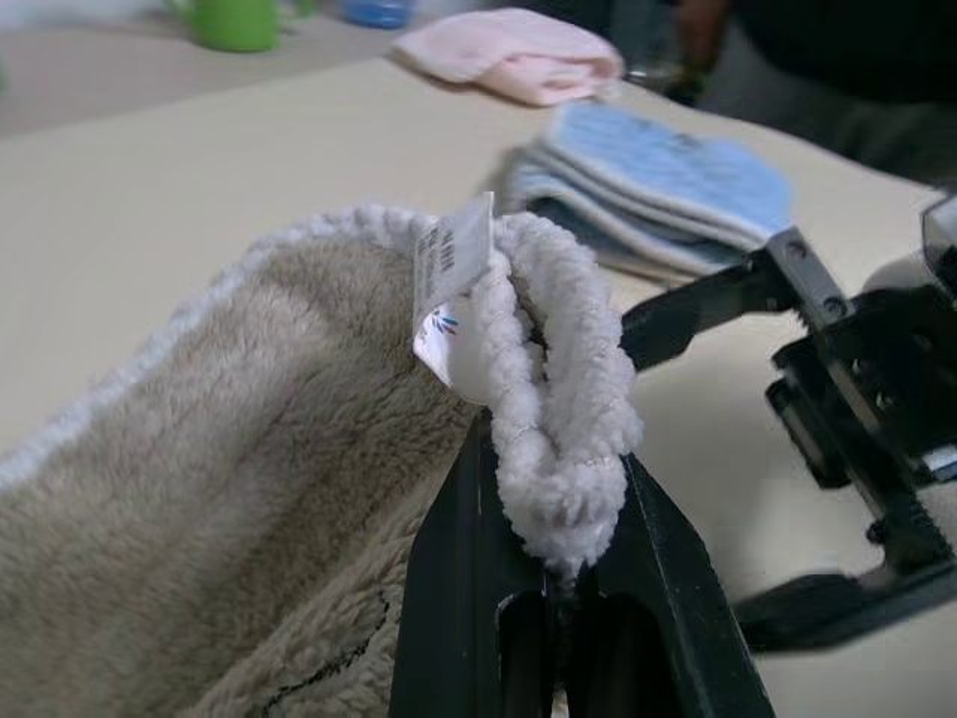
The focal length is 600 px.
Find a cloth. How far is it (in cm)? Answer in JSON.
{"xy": [533, 59], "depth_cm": 50.5}
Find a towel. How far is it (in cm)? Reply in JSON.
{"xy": [211, 519], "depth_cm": 11.4}
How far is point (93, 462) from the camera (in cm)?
11.5
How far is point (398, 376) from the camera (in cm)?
11.8
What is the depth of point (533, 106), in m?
0.50
